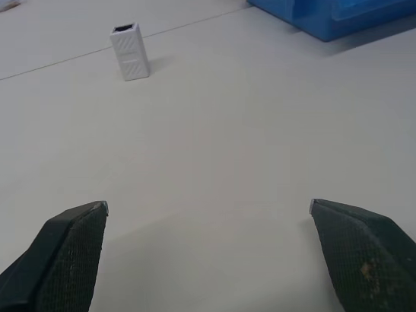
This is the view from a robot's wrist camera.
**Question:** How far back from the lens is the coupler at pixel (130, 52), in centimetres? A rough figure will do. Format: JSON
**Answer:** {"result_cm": 21}

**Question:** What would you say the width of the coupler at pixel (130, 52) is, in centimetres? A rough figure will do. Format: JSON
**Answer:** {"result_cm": 2}

